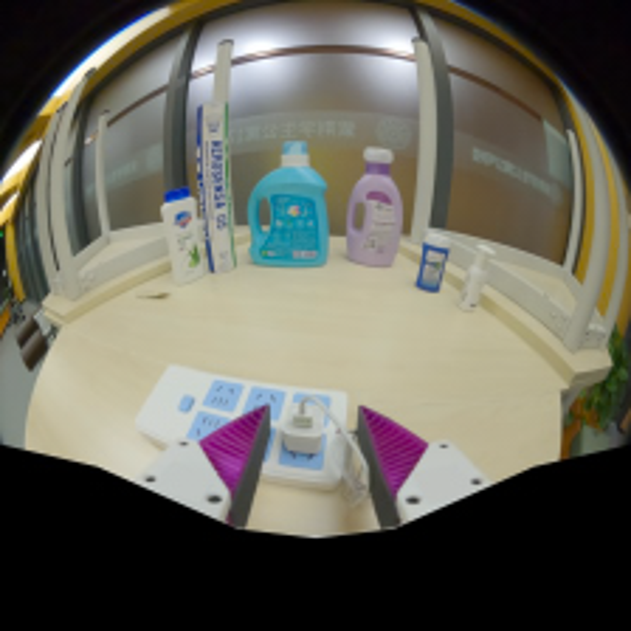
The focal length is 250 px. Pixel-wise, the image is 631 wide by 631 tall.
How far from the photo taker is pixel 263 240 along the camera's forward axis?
1.713 ft

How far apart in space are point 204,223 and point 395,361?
1.459 feet

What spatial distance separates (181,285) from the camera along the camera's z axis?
18.60 inches

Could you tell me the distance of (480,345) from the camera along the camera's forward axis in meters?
0.325

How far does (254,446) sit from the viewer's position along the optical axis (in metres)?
0.107

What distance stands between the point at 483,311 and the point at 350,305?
27.2 centimetres

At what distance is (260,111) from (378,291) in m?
0.761

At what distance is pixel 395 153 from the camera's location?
2.188ft

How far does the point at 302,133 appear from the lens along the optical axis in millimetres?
669

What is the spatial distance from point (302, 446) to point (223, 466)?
88 mm

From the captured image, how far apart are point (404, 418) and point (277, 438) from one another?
0.133 metres

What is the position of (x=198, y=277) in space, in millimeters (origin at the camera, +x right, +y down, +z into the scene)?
(-258, -82, 496)

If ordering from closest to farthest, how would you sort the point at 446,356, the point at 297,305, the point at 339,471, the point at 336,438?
the point at 339,471 → the point at 336,438 → the point at 446,356 → the point at 297,305

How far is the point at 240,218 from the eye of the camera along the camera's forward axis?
86.9 centimetres

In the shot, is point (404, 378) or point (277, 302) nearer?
point (404, 378)

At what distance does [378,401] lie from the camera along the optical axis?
0.823 ft

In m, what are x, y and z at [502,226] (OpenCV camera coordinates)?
(0.737, -0.347, 0.709)

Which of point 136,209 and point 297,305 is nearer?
point 297,305

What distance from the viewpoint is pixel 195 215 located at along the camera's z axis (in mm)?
434

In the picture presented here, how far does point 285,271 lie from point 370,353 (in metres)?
0.287

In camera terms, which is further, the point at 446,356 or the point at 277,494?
the point at 446,356

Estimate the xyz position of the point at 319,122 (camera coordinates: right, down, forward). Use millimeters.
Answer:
(13, -644, 638)

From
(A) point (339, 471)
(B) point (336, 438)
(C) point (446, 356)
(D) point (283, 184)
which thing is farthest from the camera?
(D) point (283, 184)
